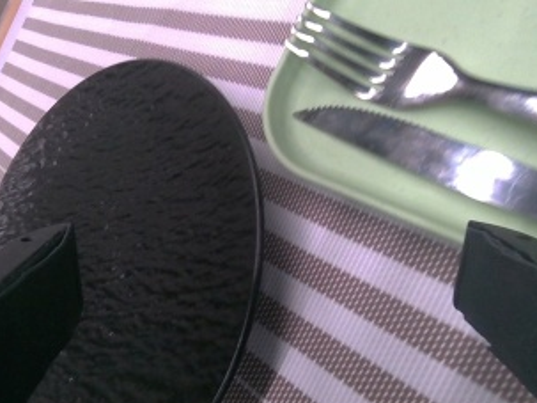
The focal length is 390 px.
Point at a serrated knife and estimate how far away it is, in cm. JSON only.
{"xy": [470, 169], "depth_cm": 12.2}
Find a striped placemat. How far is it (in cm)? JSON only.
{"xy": [365, 355], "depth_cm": 12.9}
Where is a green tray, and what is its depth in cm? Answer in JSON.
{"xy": [520, 41], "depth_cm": 12.3}
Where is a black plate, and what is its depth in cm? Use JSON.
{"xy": [133, 165], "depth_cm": 20.2}
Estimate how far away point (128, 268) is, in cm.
18.9
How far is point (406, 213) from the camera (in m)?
0.119
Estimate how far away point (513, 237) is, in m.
0.077
